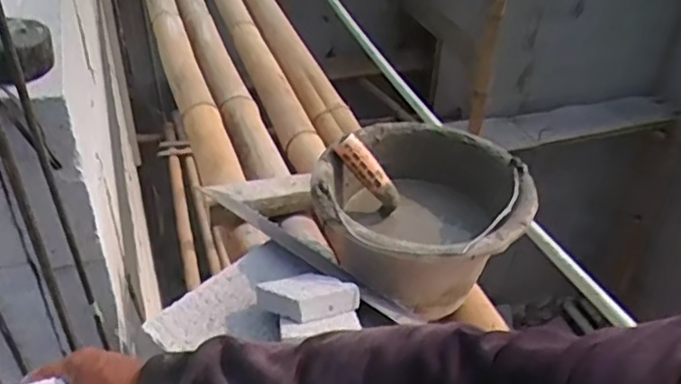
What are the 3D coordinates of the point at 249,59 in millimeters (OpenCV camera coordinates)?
(-196, -284, 1350)

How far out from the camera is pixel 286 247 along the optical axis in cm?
71.5

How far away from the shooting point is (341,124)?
3.814 feet

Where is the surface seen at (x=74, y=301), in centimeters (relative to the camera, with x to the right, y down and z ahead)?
(-29.2, 12.0, 69.2)

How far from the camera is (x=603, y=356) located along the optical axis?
10.65 inches

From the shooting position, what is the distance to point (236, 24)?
1535mm

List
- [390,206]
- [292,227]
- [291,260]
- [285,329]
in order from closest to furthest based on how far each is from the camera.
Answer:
[285,329] < [291,260] < [390,206] < [292,227]

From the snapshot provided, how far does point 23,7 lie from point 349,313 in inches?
20.33

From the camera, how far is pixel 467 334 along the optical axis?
0.33 meters

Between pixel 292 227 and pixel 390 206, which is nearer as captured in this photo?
pixel 390 206

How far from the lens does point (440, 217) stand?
790mm

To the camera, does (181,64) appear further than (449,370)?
Yes

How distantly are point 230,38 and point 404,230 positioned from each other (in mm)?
869

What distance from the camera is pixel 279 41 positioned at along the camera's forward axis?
140.9 cm

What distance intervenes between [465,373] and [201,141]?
0.84m

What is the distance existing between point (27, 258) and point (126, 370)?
0.907 ft

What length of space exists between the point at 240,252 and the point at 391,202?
23.8cm

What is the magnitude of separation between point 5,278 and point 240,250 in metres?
0.30

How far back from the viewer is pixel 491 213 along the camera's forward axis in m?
0.78

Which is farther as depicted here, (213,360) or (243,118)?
(243,118)

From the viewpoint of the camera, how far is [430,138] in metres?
0.81

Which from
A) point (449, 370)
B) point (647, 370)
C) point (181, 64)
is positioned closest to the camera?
point (647, 370)

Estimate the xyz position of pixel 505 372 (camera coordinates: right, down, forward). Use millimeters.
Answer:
(78, 85, 298)
